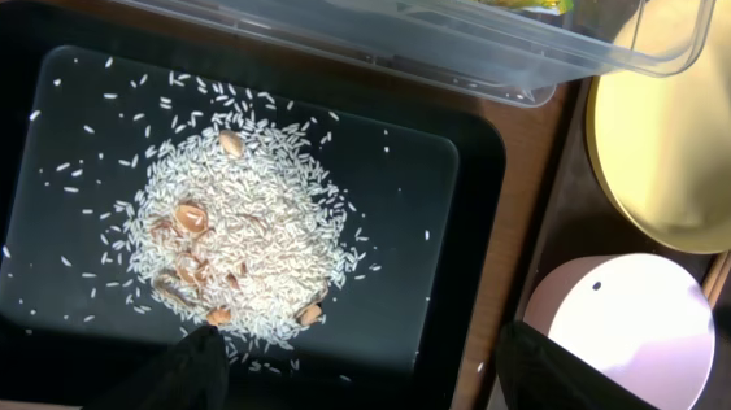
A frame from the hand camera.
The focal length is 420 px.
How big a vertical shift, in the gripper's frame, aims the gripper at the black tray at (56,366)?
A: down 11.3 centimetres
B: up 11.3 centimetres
A: down 11.3 centimetres
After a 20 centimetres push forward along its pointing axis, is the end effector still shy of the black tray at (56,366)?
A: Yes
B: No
B: No
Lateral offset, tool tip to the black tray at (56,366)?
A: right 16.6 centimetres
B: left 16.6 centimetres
B: left 16.6 centimetres
